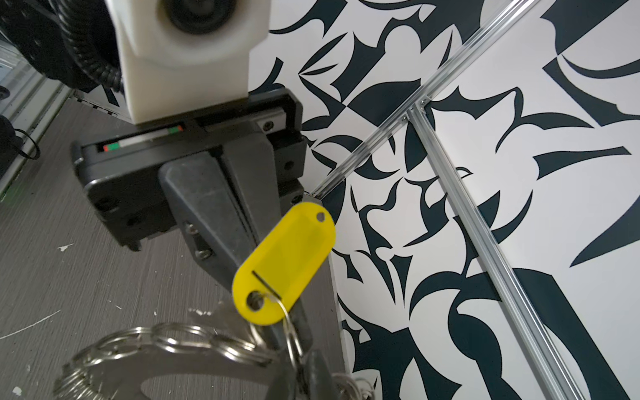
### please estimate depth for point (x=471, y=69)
Around 705 millimeters.

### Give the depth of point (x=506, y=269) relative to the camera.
Around 502 millimeters.

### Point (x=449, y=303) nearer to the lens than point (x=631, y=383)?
No.

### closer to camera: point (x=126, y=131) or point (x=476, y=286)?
Point (x=126, y=131).

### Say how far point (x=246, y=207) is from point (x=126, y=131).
Around 59 millimeters.

